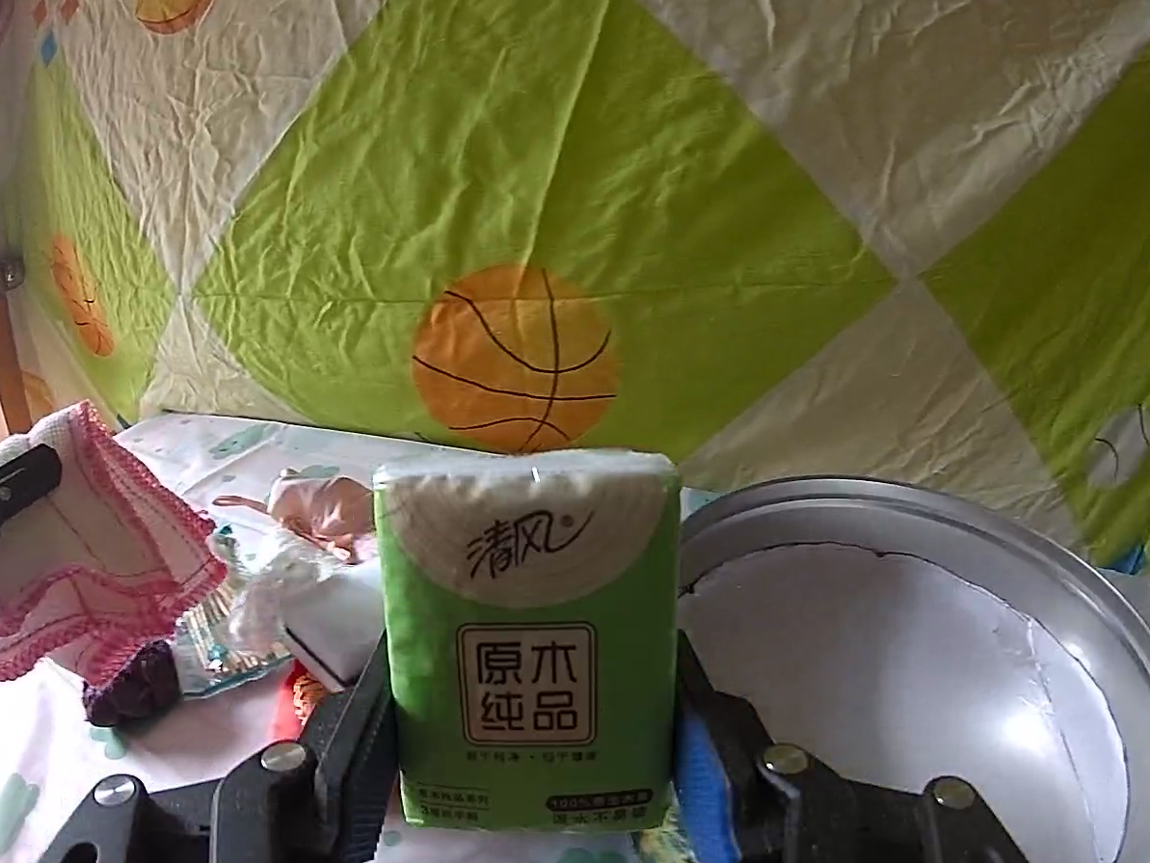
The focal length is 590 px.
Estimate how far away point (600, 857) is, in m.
0.18
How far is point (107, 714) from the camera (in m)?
0.21
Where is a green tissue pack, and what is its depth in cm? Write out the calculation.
Position in the image: (531, 577)
Edges: (387, 640), (674, 640)
Size in pixels = 674 - 387 = 287 px
Real size: about 4.7 cm
Distance = focal length * real size / size in pixels = 590 * 4.7 / 287 = 9.7 cm
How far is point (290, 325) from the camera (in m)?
0.44
